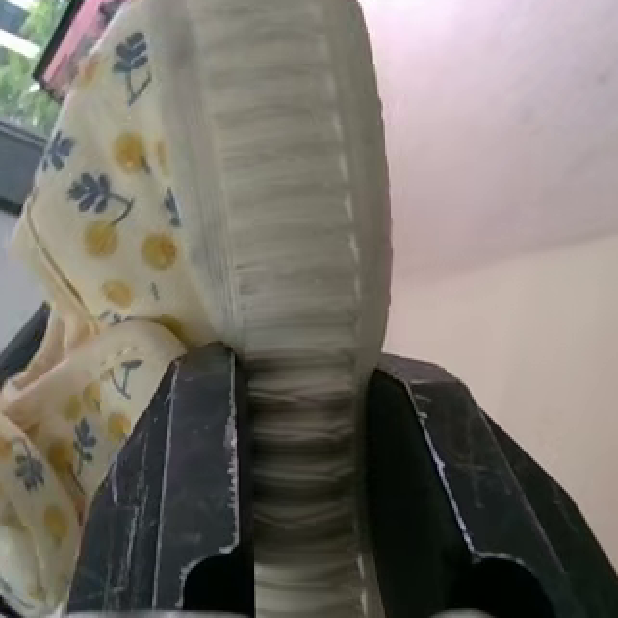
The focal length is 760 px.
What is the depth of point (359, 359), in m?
0.087
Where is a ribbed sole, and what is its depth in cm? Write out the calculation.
Pixel: (260, 56)
Edges: (208, 308), (389, 274)
Apparent size = sqrt((389 - 208)^2 + (308 - 274)^2) = 184 px
Real size: about 2.1 cm
Depth = focal length * real size / apparent size = 760 * 2.1 / 184 = 8.7 cm
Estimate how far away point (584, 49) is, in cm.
32.8
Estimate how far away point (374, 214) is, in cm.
8.5
